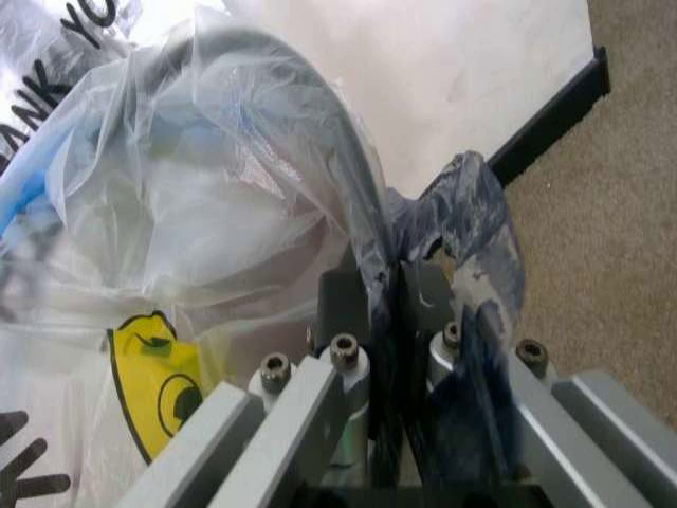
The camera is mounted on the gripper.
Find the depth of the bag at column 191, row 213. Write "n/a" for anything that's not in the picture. 16.1 cm
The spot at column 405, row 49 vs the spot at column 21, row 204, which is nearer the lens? the spot at column 21, row 204
